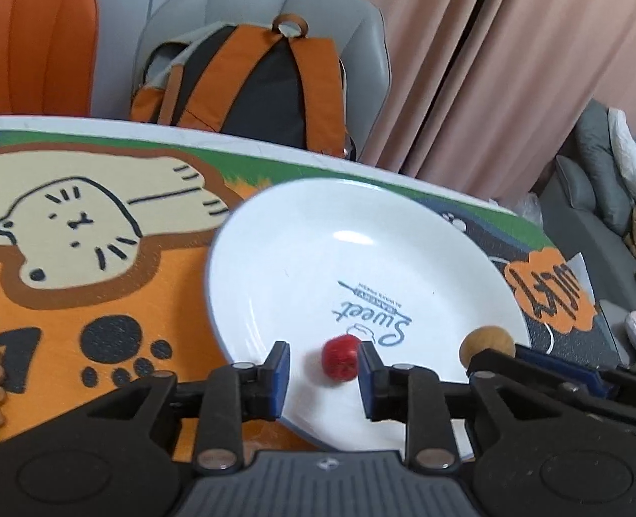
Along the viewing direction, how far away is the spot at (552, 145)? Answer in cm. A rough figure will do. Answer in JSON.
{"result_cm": 160}

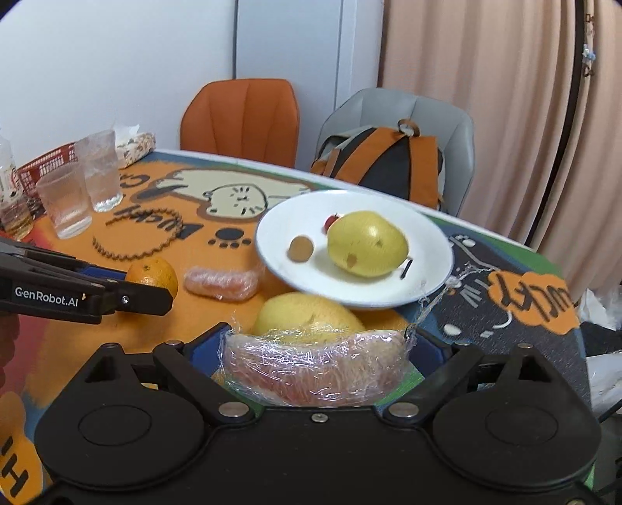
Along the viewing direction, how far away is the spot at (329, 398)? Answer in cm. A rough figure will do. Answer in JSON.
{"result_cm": 11}

